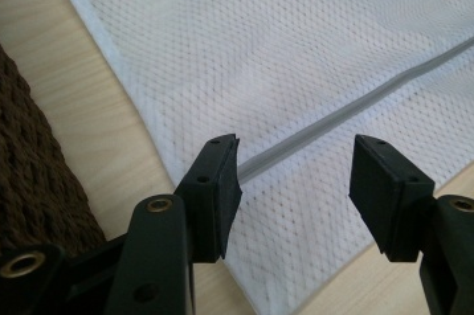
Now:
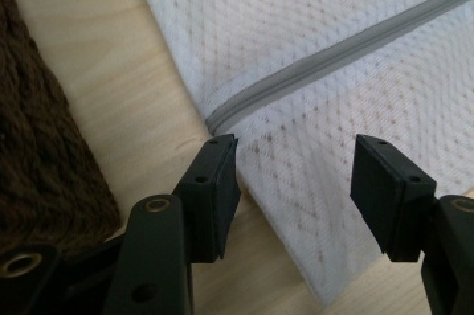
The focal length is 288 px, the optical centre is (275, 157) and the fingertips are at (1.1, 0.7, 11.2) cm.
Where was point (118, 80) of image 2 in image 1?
[122, 177]
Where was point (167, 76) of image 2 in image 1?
[158, 172]
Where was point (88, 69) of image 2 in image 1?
[99, 171]
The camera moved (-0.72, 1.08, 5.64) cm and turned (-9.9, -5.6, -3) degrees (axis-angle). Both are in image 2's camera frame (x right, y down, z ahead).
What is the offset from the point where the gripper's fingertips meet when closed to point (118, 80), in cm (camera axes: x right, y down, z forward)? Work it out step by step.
In image 1: (122, 177)
Lens distortion: small
Without the rotation = (122, 177) rotated by (9.9, 5.6, 3) degrees = (156, 120)
Shift in y = 120 - 80 = 40 px
Pixels from centre = 120 - 157 = -37 px
Depth = (focal length * move down - pixels from centre * move ahead) / shift = (288 * 1.08 - (-37) * 5.64) / 40 = (311.04 - (-208.68)) / 40 = 519.72 / 40 = 13.0 cm
Right of the camera = (x - centre x) * depth / focal length = (118 - 275) * 13.0 / 288 = -7.1 cm
Down from the camera = (y - centre y) * depth / focal length = (80 - 157) * 13.0 / 288 = -3.5 cm
From the fingertips = (right, down, depth) - fingertips = (-7.1, -3.5, 13.0) - (1.1, 0.7, 11.2) = (-8.2, -4.2, 1.8) cm
Between the fingers? no
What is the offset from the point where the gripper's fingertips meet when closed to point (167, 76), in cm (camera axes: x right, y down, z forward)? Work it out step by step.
In image 1: (158, 172)
Lens distortion: small
Without the rotation = (158, 172) rotated by (9.9, 5.6, 3) degrees = (190, 117)
Shift in y = 117 - 76 = 41 px
Pixels from centre = 117 - 157 = -40 px
Depth = (focal length * move down - pixels from centre * move ahead) / shift = (288 * 1.08 - (-40) * 5.64) / 41 = (311.04 - (-225.6)) / 41 = 536.64 / 41 = 13.1 cm
Right of the camera = (x - centre x) * depth / focal length = (167 - 275) * 13.1 / 288 = -4.9 cm
Down from the camera = (y - centre y) * depth / focal length = (76 - 157) * 13.1 / 288 = -3.7 cm
From the fingertips = (right, down, depth) - fingertips = (-4.9, -3.7, 13.1) - (1.1, 0.7, 11.2) = (-6.0, -4.4, 1.9) cm
Between the fingers? no
